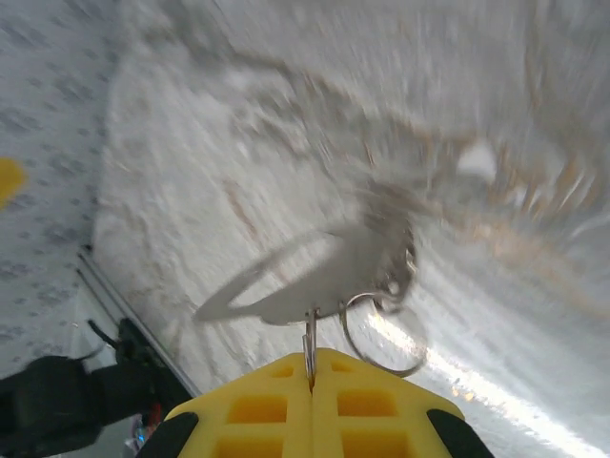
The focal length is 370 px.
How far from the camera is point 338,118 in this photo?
0.257m

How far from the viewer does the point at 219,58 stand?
0.350 meters

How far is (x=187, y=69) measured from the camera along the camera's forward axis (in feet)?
1.279

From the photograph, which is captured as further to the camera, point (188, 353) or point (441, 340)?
point (188, 353)

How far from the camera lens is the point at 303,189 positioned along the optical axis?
0.922 feet

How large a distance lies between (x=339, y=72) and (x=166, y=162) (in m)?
0.251

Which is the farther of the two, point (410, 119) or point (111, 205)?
point (111, 205)

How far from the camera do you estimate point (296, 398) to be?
69 millimetres

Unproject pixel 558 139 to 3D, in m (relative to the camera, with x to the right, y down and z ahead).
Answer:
(0.117, -0.042, 0.171)

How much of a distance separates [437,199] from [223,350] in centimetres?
25.0

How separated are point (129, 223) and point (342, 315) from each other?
0.361m

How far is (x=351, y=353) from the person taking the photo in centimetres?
25.4

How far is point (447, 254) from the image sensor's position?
0.682 feet

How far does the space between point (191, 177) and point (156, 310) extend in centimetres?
17.2

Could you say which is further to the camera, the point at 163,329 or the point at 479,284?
the point at 163,329

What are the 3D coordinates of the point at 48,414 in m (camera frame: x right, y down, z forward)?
(-0.236, 0.169, 0.336)

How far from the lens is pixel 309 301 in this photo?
10.95 inches

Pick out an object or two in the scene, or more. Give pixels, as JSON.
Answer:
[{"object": "small bright wire split ring", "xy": [381, 335]}, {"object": "thin pale beige-grey flexible keyring", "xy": [286, 286]}]
